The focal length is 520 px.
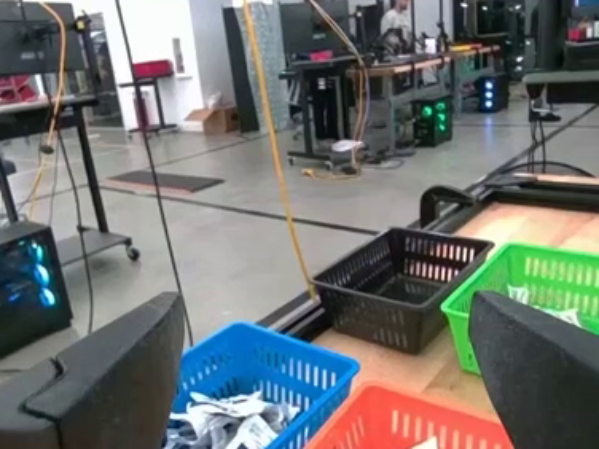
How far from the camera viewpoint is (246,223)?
9.666 feet

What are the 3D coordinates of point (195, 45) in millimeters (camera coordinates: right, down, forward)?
(-1014, -1734, 4922)

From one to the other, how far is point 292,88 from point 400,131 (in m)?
1.01

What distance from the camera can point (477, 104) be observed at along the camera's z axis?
16.158 feet

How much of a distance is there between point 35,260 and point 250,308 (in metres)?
0.85

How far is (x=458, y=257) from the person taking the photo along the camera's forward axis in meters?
0.51

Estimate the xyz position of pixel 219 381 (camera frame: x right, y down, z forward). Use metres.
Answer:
(-0.057, 0.110, 0.362)

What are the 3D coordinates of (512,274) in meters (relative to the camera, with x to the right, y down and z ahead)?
(0.190, 0.045, 0.472)

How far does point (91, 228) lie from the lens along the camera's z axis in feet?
8.92

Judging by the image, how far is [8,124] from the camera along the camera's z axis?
230.1 cm

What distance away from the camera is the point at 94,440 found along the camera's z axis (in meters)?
0.07

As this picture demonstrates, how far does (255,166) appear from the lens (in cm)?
410.2

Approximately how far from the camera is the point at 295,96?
436.7cm

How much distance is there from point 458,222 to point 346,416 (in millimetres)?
444

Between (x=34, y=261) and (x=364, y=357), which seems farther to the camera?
(x=34, y=261)

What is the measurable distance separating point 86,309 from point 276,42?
287.3cm

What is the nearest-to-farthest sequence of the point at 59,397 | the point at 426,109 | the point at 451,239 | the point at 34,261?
the point at 59,397, the point at 451,239, the point at 34,261, the point at 426,109

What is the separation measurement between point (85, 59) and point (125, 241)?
88.0cm

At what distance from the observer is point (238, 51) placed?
5.03 meters

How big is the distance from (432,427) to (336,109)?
3.85 metres

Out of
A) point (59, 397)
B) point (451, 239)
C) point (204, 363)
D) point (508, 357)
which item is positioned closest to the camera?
point (59, 397)

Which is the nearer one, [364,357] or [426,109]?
[364,357]
